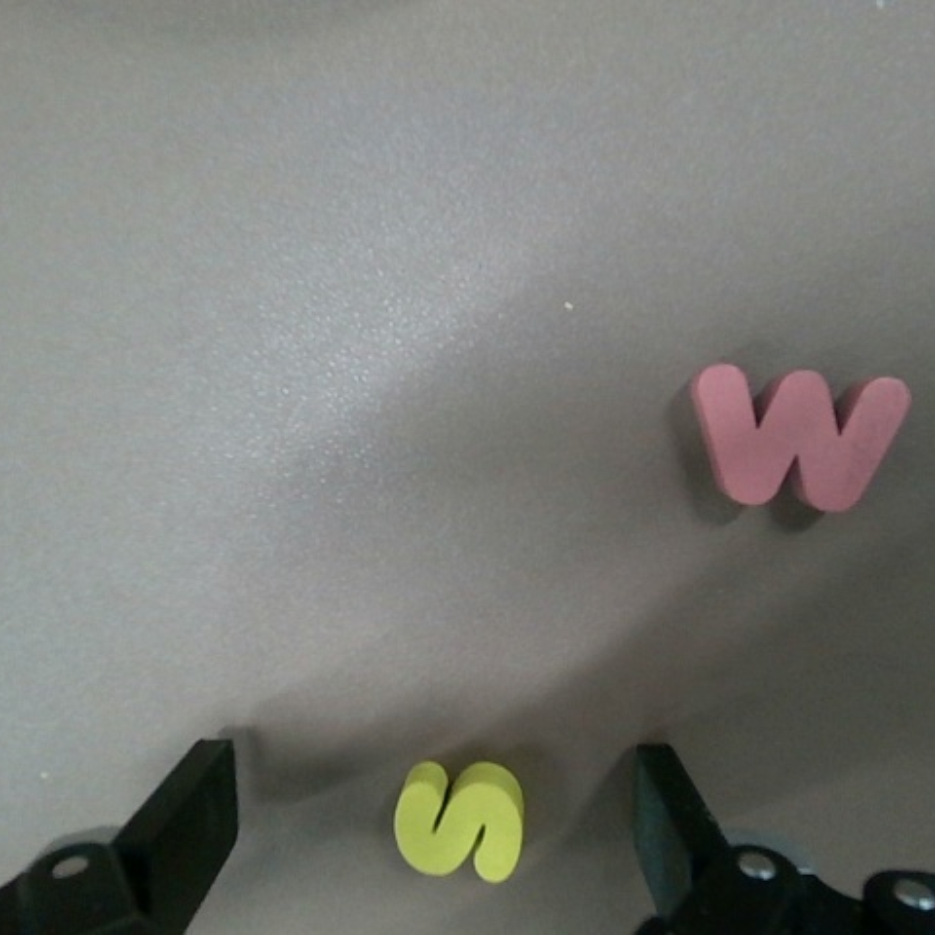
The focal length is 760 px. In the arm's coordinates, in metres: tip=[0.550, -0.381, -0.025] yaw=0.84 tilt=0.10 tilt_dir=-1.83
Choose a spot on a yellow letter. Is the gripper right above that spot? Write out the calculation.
Yellow letter: pixel (439, 832)
Where the gripper would land: (433, 761)
Gap right in the picture ≈ 0.004 m
Gap up in the picture ≈ -0.003 m
Picture right, in the arm's axes = (cos(yaw), sin(yaw)) = (cos(0.84), sin(0.84)) = (0.667, 0.745)
Picture up, in the arm's axes = (-sin(yaw), cos(yaw)) = (-0.745, 0.667)
Move = gap right · picture right + gap up · picture up = 0.004 · (0.667, 0.745) + (-0.003) · (-0.745, 0.667) = (0.005, 0.001) m
New position = tip + move = (0.550, -0.381) + (0.005, 0.001) = (0.555, -0.380) m
Length of the move = √(0.005² + 0.001²) = 0.005 m
Lined up (within 0.02 m)? 0.005 < 0.02, so yes
